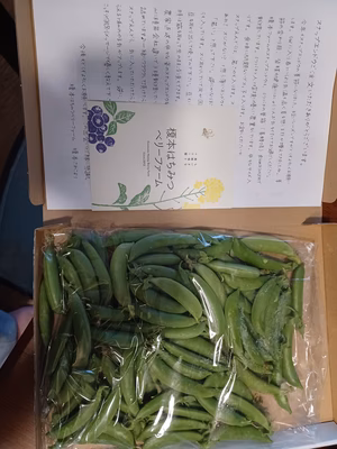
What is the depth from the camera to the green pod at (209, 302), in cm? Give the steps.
Edges: (195, 273), (217, 337)
True size across the view ≈ 6.8 cm
Size in the image = √((217 − 195)² + (337 − 273)²) = 68 px
Focal length ≈ 320 px
Depth = focal length × true size / size in the image = 320 × 6.8 / 68 = 32.0 cm
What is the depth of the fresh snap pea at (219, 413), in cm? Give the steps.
Edges: (195, 396), (246, 425)
True size across the view ≈ 5.9 cm
Size in the image = √((246 − 195)² + (425 − 396)²) = 59 px
Depth = focal length × true size / size in the image = 320 × 5.9 / 59 = 32.0 cm
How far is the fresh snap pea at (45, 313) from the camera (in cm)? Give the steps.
Edges: (43, 280), (46, 347)
True size across the view ≈ 6.3 cm
Size in the image = √((46 − 43)² + (347 − 280)²) = 67 px
Depth = focal length × true size / size in the image = 320 × 6.3 / 67 = 30.1 cm
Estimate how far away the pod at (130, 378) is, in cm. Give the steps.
Edges: (129, 349), (133, 416)
True size across the view ≈ 6.5 cm
Size in the image = √((133 − 129)² + (416 − 349)²) = 67 px
Depth = focal length × true size / size in the image = 320 × 6.5 / 67 = 31.0 cm
